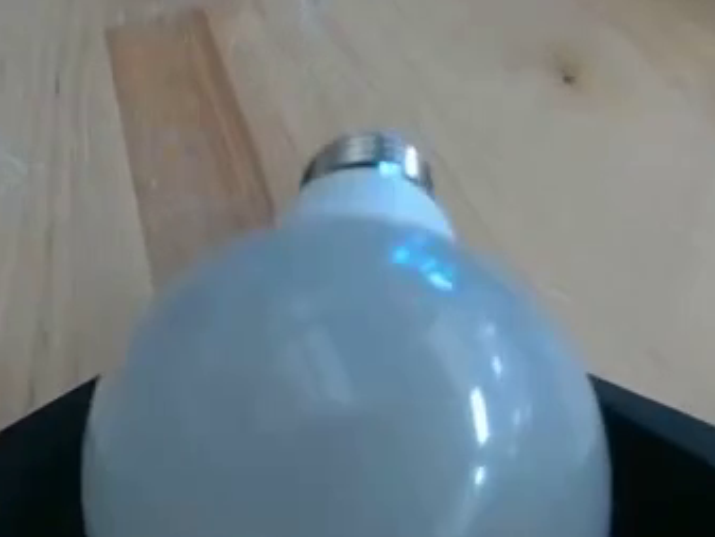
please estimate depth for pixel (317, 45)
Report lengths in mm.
191 mm

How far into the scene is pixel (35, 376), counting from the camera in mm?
121 mm

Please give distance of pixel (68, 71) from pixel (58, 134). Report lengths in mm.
28 mm

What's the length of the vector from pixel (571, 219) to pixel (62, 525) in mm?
115 mm

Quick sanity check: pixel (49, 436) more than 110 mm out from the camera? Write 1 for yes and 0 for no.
0

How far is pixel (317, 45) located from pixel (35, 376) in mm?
118 mm

